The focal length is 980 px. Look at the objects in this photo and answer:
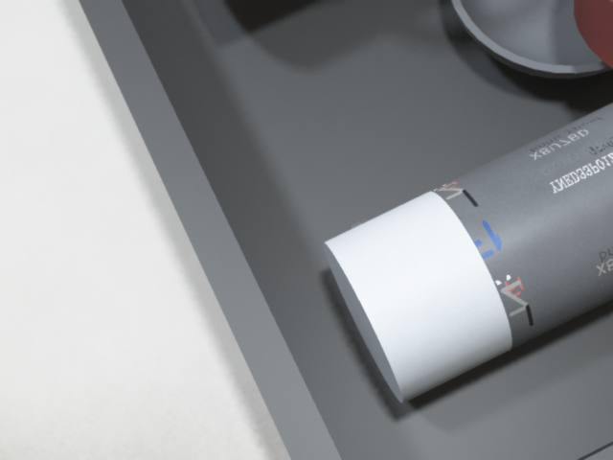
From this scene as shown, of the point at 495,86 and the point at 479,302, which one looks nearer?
the point at 479,302

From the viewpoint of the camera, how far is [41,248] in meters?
0.383

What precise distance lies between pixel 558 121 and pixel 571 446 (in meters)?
0.124

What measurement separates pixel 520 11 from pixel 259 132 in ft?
0.378

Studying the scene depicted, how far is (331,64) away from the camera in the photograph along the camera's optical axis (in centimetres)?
39.5

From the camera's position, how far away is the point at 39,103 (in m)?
0.403

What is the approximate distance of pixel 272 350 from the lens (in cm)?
28.8

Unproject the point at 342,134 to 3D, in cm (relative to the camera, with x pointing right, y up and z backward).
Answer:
(1.4, 3.7, -38.5)

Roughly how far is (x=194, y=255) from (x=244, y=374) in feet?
0.166

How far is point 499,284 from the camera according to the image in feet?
0.998

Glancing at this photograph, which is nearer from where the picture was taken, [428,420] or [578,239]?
[578,239]

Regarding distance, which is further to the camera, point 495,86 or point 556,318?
point 495,86

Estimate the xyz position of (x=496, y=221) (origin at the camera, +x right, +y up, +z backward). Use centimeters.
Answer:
(6.0, 0.3, -30.7)

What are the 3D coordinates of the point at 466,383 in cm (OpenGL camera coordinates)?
(5.8, -5.5, -35.2)

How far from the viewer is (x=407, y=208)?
12.72 inches

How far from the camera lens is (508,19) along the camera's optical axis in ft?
1.281

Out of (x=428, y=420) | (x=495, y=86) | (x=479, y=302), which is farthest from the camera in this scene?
(x=495, y=86)

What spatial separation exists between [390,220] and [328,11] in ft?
0.397

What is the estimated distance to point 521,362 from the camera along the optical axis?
13.88 inches

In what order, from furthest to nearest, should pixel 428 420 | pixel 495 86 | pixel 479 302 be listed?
pixel 495 86
pixel 428 420
pixel 479 302

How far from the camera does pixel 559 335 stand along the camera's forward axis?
13.96 inches

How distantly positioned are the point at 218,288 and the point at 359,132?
0.116m

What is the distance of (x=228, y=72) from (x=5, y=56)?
9.6 cm
